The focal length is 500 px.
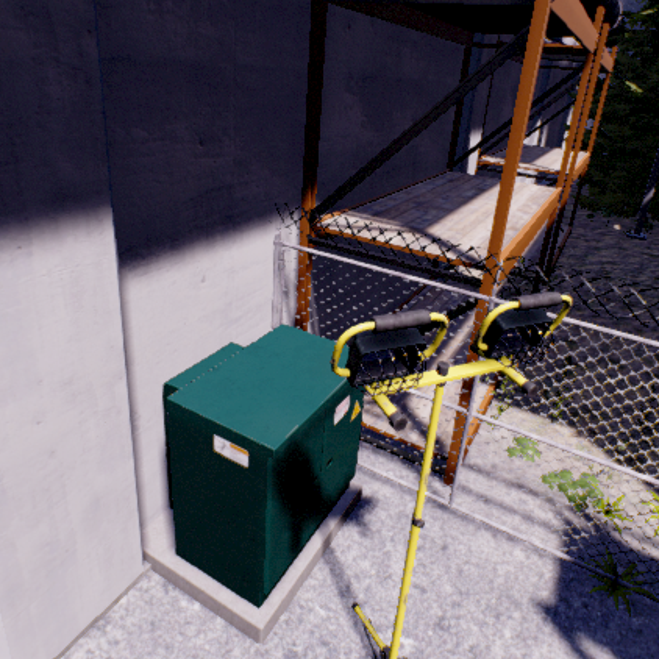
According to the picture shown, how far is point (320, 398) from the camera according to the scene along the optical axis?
11.5ft

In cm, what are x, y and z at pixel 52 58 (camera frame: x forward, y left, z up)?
(220, 126, 125)

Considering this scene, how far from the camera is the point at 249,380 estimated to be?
365 cm

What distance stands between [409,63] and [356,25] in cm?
152

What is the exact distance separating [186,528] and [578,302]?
26.4 feet

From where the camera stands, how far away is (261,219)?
4.28 m

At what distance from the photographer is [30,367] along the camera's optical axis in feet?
8.79

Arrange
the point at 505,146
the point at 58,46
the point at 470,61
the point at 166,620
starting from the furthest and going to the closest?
the point at 505,146 → the point at 470,61 → the point at 166,620 → the point at 58,46

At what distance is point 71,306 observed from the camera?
2.75 m

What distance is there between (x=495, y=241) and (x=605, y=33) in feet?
21.5

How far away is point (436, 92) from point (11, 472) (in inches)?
265

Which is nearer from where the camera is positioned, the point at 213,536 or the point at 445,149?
the point at 213,536

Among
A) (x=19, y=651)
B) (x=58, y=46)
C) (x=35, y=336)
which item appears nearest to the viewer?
(x=58, y=46)

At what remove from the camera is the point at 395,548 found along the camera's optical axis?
4.43m

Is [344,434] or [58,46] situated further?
[344,434]

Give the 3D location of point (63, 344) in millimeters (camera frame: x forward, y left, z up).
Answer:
(2791, 1422, -55)

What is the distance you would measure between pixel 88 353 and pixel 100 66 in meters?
1.56

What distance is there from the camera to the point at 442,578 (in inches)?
166

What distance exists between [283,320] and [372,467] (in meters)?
1.67

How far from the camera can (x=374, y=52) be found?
502 cm

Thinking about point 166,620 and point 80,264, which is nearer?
point 80,264

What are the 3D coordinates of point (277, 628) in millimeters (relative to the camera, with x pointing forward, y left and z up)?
(3836, 350, -2042)

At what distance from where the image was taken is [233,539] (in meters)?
3.62
